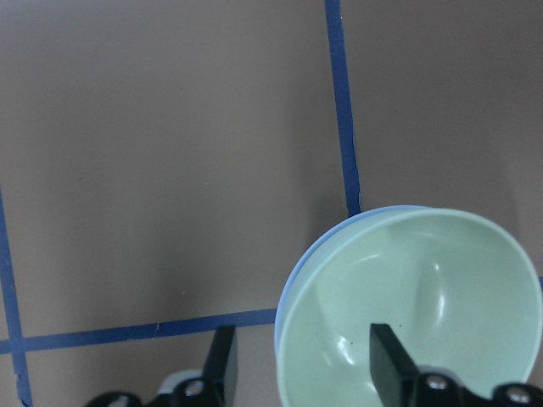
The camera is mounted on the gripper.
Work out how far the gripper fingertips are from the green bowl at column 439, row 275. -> 11.1 centimeters
